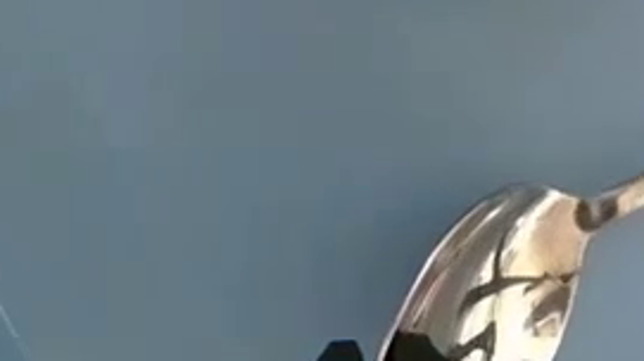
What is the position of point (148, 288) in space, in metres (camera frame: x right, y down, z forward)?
(-0.027, 0.017, 0.118)

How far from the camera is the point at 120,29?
0.117 meters

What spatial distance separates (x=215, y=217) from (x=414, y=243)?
0.104 feet

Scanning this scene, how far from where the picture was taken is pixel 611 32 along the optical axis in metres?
0.126

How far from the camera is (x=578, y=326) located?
0.417ft

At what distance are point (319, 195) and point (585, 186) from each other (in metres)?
0.043

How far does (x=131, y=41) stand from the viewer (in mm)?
117

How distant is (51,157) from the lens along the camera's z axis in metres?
0.116

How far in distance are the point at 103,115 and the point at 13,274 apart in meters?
0.028

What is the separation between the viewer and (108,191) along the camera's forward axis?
0.384 feet

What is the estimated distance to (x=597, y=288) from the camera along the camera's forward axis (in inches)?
4.99

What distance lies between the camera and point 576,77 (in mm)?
125

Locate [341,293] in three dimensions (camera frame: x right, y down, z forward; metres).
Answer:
(0.003, 0.018, 0.122)

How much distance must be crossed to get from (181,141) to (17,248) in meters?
0.030

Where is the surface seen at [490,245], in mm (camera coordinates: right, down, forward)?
(26, 10, 120)

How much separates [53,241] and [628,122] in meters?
0.092

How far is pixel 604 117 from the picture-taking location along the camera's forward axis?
125mm

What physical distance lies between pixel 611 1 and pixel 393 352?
0.224ft
